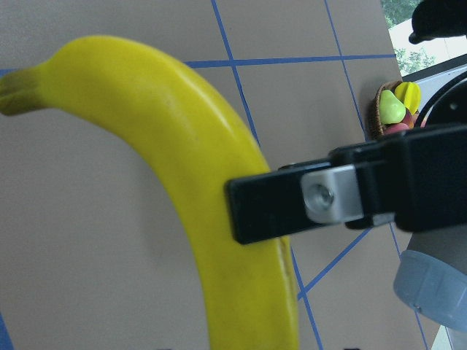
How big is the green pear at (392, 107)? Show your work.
Actual size ≈ 7.8 cm
Edge pixels: (392, 92), (392, 123)
Apparent size = 123 − 92 = 31 px
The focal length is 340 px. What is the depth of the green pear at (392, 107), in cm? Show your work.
Depth = focal length × actual size ÷ apparent size = 340 × 7.8 ÷ 31 = 85.5 cm
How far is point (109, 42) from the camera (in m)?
0.12
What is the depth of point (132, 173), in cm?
39.5
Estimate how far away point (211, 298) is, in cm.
12.0
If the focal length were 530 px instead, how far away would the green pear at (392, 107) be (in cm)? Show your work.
Depth = focal length × actual size ÷ apparent size = 530 × 7.8 ÷ 31 = 133.4 cm
